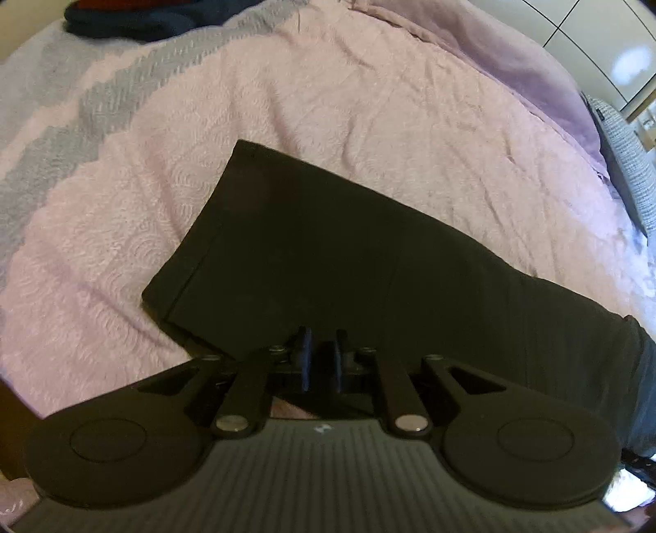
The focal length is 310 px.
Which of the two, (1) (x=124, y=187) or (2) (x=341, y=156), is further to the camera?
(2) (x=341, y=156)

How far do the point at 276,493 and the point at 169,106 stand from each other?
0.241m

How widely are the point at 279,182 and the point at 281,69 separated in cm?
15.9

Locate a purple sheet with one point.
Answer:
[512,53]

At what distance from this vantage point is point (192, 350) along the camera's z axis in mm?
134

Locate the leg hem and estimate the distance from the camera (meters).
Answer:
(192, 245), 0.155 meters

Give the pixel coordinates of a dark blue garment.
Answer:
(122, 16)

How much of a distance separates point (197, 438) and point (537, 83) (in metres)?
0.744

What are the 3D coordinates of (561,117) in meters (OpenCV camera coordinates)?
(0.539, -0.330, 0.471)

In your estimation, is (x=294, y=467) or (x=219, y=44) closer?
(x=294, y=467)

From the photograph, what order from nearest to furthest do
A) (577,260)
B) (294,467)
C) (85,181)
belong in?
(294,467), (85,181), (577,260)

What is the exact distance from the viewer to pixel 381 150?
0.258 m

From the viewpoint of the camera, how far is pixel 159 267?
144mm

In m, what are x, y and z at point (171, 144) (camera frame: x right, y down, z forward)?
(-0.102, -0.081, 0.179)

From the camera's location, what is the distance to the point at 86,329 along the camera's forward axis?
0.366 ft

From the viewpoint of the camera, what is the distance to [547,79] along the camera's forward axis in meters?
0.433

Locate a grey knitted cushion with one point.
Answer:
(627, 163)

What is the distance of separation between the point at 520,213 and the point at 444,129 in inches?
5.28

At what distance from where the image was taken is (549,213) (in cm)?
33.6

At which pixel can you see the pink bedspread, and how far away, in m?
[328,102], 0.264 m

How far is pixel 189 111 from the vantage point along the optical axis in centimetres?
19.4

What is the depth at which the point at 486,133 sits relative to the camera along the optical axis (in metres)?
0.356
